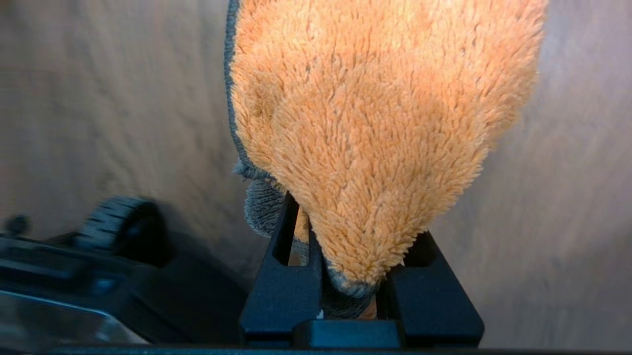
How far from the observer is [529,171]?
426 millimetres

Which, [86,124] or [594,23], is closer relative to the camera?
[594,23]

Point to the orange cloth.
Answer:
[375,109]

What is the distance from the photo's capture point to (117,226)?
0.450 metres

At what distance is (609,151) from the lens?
40.5 centimetres

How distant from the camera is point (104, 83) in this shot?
47.2 cm

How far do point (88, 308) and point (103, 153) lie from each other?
0.261 metres

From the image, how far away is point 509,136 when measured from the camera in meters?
0.410

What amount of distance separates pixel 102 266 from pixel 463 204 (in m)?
0.501

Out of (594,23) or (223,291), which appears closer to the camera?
(594,23)

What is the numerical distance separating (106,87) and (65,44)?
76 mm

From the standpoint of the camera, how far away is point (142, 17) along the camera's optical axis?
430 mm

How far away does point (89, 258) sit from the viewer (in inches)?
16.50

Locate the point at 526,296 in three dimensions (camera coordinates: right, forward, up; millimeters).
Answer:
(343, 510, -191)

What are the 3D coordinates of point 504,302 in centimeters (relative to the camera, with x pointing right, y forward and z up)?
(31.2, 51.9, -20.4)

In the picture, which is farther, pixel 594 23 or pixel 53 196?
pixel 53 196

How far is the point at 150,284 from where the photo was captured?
0.414 m

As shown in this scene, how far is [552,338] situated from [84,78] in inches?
34.41
